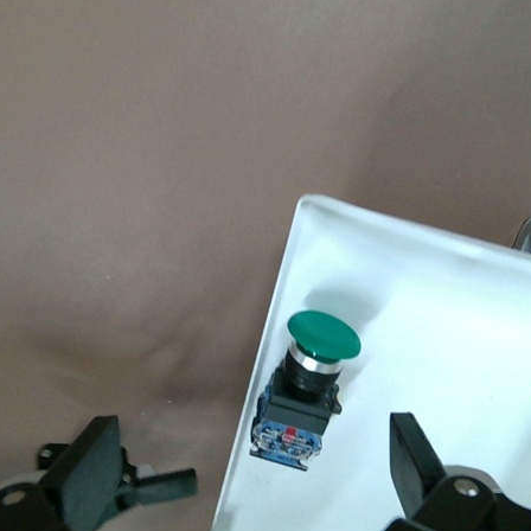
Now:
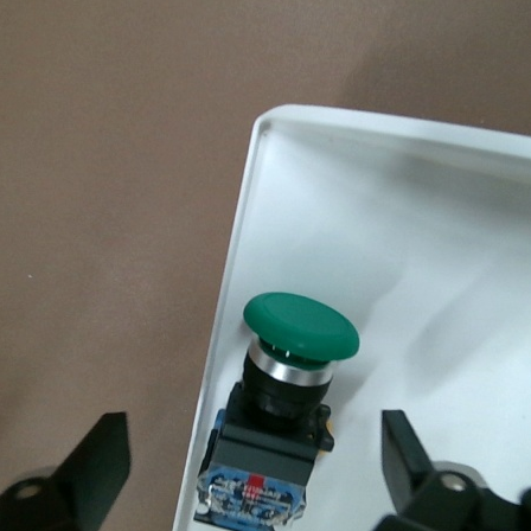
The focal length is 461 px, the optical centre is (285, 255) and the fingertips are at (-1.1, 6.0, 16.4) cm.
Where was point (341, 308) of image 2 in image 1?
[351, 322]
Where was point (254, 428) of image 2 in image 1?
[291, 398]
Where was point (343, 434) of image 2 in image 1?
[346, 402]
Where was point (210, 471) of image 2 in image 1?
[262, 424]
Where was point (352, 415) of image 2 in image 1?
[353, 390]
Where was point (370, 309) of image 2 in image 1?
[367, 318]
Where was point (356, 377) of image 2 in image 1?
[356, 366]
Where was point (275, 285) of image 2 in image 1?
[308, 304]
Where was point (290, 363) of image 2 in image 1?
[316, 359]
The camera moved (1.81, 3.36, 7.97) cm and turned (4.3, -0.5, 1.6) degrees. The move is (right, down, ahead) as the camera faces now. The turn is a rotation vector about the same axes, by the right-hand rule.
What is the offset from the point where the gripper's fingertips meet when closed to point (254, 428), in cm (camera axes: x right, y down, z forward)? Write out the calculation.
In image 1: (291, 398)
Lens distortion: small
Corrected for the turn = (291, 398) rotated by (-4.3, 0.5, -1.6) degrees = (300, 437)
Parallax in x = 300 − 254 = 46 px
Pixels from centre = 300 − 285 = 15 px
Depth = (focal length × move right − pixels from centre × move ahead) / parallax = (461 × 1.81 − 15 × 7.97) / 46 = (834.41 − 119.55) / 46 = 714.86 / 46 = 15.5 cm
Right of the camera = (x − centre x) × depth / focal length = (254 − 285) × 15.5 / 461 = -1.0 cm
Down from the camera = (y − centre y) × depth / focal length = (428 − 255) × 15.5 / 461 = 5.8 cm
Offset = (right, down, depth) − fingertips = (-1.0, 5.8, 15.5) − (-1.1, 6.0, 16.4) = (0.1, -0.2, -0.9) cm
Between the fingers? yes
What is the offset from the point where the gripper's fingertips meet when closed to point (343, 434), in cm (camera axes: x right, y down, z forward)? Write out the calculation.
In image 1: (346, 402)
Lens distortion: small, but there's too little parallax to triangulate reliably
Depth by eye ≈ 20.9 cm
Right of the camera = (x − centre x) × depth / focal length = (343 − 285) × 20.9 / 461 = 2.6 cm
Down from the camera = (y − centre y) × depth / focal length = (434 − 255) × 20.9 / 461 = 8.1 cm
Offset = (right, down, depth) − fingertips = (2.6, 8.1, 20.9) − (-1.1, 6.0, 16.4) = (3.7, 2.1, 4.5) cm
Between the fingers? no
